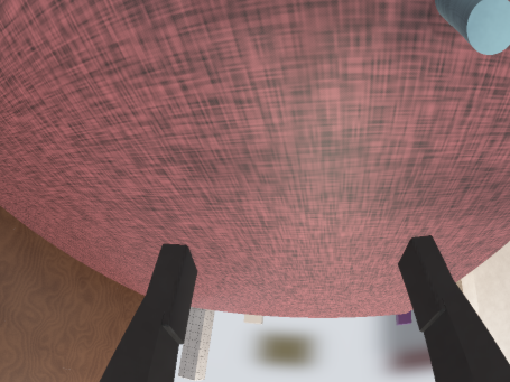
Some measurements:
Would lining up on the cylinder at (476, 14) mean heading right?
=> Yes.
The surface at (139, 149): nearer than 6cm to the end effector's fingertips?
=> No.
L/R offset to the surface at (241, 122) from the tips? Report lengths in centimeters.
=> 2.6 left
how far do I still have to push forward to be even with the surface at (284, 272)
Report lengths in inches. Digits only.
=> 5.3
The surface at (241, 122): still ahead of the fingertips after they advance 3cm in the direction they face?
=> Yes.
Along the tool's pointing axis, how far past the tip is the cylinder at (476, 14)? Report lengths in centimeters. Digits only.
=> 0.8
